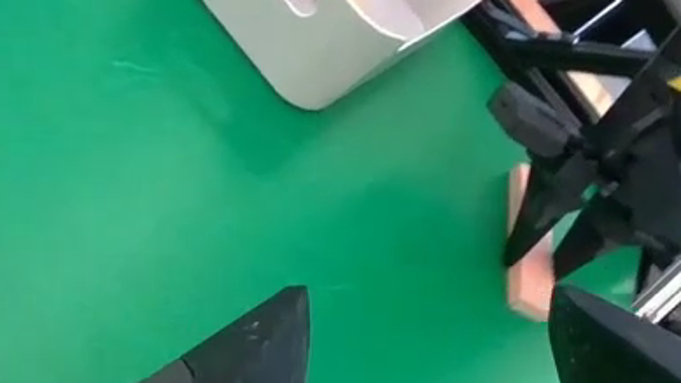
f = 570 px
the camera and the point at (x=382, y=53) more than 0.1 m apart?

yes

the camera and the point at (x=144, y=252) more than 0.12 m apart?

yes

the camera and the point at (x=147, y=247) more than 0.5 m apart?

no

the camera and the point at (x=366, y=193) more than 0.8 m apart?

no

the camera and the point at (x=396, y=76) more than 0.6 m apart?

no

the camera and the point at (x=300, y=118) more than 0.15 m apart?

yes

